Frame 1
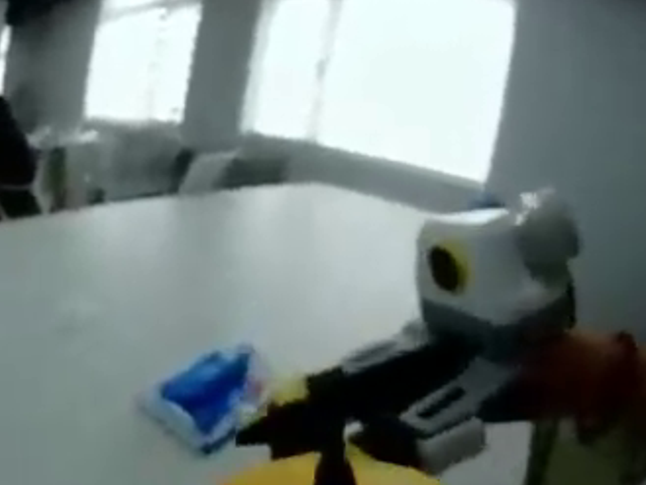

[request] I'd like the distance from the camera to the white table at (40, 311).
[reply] 50.5 centimeters.
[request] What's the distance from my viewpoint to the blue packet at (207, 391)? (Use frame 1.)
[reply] 39.0 centimeters.
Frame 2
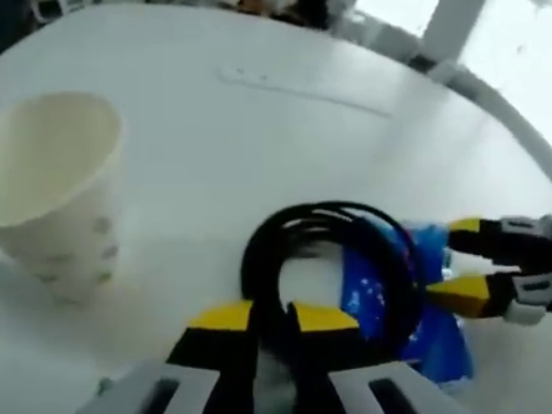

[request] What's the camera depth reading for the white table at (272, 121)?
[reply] 25.9 centimeters.
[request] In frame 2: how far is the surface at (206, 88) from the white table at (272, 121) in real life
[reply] 9.0 centimeters.
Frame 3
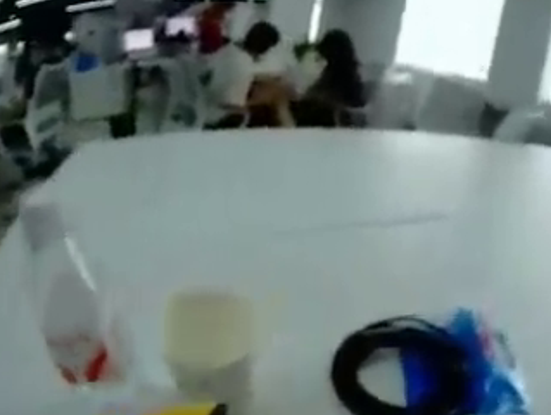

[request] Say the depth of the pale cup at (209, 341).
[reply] 21.5 centimeters.
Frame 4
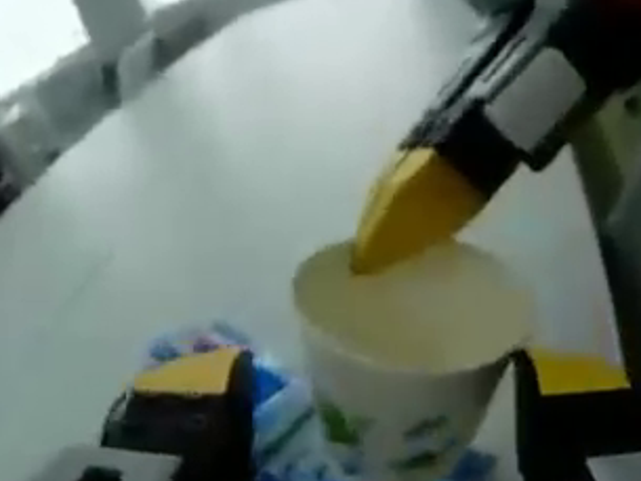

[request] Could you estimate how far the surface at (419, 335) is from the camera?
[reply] 11.9 centimeters.
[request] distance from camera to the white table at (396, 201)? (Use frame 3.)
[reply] 61.0 centimeters.
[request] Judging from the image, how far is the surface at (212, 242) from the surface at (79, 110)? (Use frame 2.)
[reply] 10.1 centimeters.
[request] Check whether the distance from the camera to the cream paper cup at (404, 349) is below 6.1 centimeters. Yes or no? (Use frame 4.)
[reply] No.
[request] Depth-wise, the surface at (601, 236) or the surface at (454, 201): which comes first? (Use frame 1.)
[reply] The surface at (601, 236).
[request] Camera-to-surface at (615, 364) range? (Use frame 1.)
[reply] 19.9 centimeters.
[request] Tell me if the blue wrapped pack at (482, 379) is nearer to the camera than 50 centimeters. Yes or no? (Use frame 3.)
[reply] Yes.
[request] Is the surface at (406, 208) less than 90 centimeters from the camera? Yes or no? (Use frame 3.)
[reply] Yes.
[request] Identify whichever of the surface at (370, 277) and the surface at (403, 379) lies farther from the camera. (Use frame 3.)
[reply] The surface at (370, 277).
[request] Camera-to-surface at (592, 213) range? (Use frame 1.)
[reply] 190.4 centimeters.
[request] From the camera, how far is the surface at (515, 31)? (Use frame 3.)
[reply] 243.4 centimeters.
